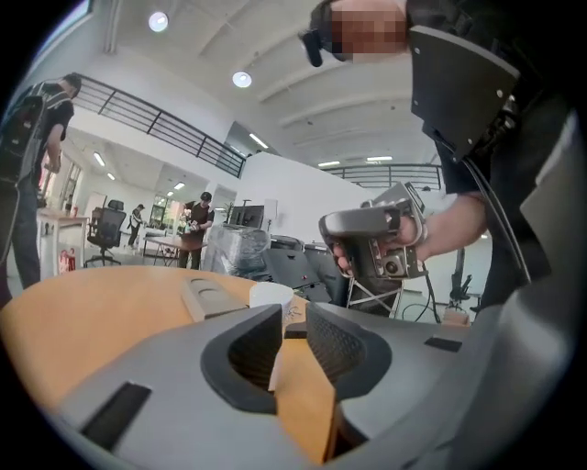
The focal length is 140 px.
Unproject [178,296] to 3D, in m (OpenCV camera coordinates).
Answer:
(-0.530, 0.301, 0.495)

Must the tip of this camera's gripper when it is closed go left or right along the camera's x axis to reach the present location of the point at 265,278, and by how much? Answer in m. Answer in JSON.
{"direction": "left", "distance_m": 0.278}

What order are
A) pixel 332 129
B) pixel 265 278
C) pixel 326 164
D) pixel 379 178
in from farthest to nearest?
pixel 326 164
pixel 332 129
pixel 379 178
pixel 265 278

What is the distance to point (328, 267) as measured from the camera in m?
1.97

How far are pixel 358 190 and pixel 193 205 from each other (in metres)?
3.85

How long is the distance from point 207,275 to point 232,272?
73.8 cm

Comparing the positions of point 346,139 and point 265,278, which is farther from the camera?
point 346,139

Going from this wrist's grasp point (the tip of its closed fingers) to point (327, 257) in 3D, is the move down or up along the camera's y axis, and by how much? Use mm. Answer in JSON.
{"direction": "down", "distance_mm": 327}

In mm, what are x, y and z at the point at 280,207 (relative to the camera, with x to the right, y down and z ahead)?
(-394, -726, 4122)

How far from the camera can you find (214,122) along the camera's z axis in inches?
173.76

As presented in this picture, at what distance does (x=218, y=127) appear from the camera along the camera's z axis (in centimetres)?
462.6

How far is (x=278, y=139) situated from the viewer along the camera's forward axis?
7.01 metres

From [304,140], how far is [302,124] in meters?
1.23

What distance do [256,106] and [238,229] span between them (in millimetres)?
7311

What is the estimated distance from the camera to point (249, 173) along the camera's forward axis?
5.27 metres

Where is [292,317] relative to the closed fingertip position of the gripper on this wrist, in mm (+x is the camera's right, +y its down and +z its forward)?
(-13, 345, 476)

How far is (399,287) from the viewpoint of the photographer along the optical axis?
56.76 inches

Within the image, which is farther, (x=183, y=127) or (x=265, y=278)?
(x=183, y=127)

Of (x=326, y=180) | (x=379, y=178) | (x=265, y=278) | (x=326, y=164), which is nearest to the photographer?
(x=265, y=278)

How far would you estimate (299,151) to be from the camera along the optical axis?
336.12 inches

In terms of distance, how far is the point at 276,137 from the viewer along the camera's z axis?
6871mm

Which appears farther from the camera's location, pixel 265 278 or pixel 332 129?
pixel 332 129

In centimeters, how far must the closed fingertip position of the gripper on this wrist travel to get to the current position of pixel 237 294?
74.4

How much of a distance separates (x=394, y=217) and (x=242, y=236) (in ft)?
5.61

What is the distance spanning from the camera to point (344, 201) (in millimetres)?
3131

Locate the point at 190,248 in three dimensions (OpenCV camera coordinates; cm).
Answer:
(-151.5, 24.3, 175.8)

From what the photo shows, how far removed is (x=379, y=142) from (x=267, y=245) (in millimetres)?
8527
